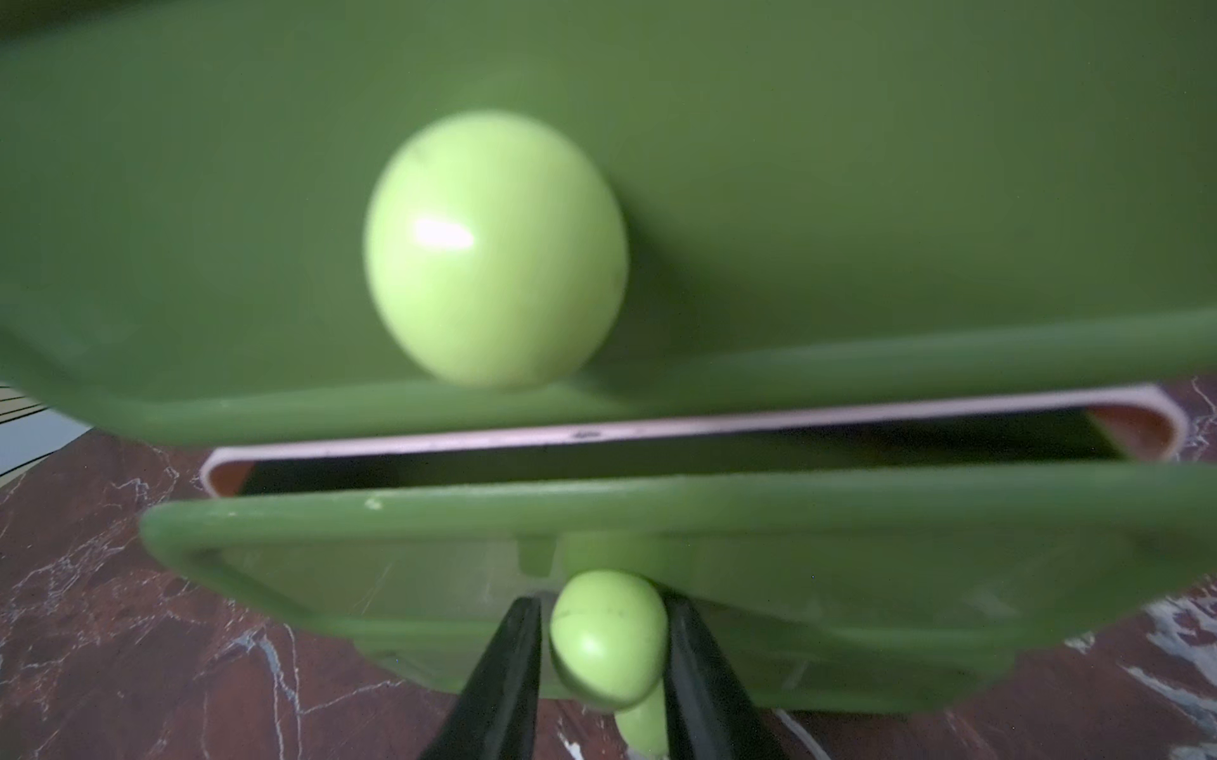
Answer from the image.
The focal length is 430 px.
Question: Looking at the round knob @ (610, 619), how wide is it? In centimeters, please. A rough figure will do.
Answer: 2 cm

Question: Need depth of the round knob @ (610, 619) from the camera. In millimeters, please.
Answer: 79 mm

